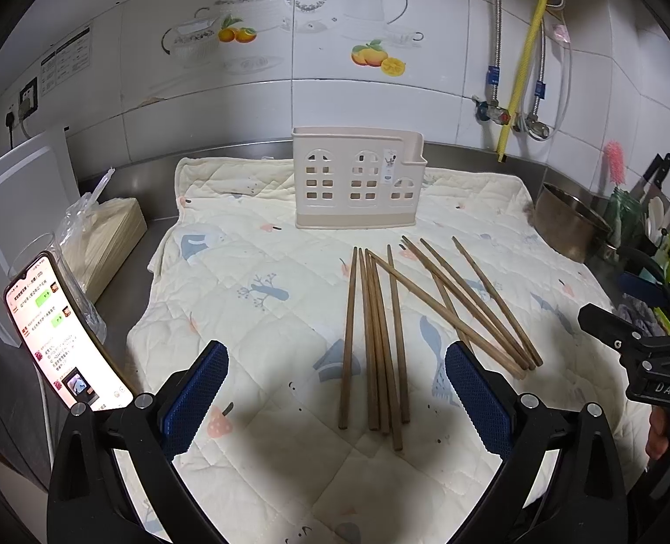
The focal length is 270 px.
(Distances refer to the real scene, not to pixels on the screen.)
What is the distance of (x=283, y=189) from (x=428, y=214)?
25.7cm

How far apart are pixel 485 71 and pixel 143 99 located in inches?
26.15

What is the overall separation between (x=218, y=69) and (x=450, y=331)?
0.514m

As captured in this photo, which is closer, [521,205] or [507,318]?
[507,318]

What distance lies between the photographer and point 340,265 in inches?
13.26

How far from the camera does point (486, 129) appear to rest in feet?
1.514

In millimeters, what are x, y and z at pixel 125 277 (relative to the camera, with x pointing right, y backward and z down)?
(-312, -314, 9)

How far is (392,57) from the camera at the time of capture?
1.165 ft

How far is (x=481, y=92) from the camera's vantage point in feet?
1.325

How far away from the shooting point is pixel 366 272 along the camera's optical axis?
1.059ft

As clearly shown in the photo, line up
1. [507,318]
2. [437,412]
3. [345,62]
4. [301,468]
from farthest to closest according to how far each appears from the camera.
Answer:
[345,62], [507,318], [437,412], [301,468]

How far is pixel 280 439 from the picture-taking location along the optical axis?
6.73 inches

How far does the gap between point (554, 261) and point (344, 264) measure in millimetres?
378

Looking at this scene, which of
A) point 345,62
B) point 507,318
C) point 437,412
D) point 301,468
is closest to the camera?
point 301,468

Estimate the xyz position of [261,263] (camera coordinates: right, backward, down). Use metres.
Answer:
(-0.093, -0.331, -0.010)

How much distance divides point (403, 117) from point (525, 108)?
31.3 cm

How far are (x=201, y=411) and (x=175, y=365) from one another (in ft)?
0.544

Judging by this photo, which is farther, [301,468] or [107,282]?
[107,282]

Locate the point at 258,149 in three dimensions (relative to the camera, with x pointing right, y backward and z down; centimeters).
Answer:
(-12.9, -40.8, -20.7)

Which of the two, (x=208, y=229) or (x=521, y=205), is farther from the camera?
(x=521, y=205)

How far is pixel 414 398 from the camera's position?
20.0 centimetres

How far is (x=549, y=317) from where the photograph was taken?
26.2 centimetres

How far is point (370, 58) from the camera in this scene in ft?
1.165
